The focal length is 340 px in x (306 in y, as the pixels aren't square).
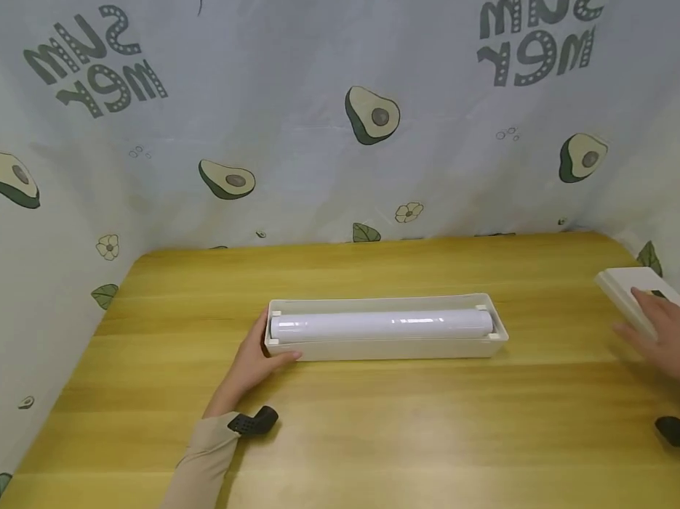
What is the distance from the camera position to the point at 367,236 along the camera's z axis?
72.3 cm

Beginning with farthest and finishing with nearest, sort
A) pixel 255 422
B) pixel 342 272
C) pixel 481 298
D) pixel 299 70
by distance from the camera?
1. pixel 342 272
2. pixel 481 298
3. pixel 299 70
4. pixel 255 422

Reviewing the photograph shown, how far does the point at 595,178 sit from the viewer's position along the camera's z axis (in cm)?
63.5

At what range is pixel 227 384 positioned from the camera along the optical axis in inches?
17.31

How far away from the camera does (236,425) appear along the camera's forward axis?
1.367ft

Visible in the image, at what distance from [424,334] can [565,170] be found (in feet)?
1.32

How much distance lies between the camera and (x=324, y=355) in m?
0.50

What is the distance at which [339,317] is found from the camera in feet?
1.67

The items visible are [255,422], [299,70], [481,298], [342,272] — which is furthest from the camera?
[342,272]

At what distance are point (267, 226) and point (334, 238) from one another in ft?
0.47

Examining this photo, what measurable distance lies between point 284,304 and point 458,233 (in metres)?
0.41

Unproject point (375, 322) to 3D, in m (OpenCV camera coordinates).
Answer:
(0.051, 0.112, 0.509)

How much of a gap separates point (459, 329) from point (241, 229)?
45.5cm

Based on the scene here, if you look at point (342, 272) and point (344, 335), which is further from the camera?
point (342, 272)

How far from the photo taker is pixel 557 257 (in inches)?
26.46

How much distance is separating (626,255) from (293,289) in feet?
2.06

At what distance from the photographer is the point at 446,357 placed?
1.678 feet

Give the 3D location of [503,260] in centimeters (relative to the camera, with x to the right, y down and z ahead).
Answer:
(30.5, 1.2, 66.1)

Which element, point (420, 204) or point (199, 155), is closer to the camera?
point (199, 155)

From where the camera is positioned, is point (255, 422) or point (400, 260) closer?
point (255, 422)

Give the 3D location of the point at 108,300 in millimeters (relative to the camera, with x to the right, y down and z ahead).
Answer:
(-433, 96, 602)

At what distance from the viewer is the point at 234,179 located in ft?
1.93

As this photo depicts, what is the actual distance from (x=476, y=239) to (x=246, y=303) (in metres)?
0.48
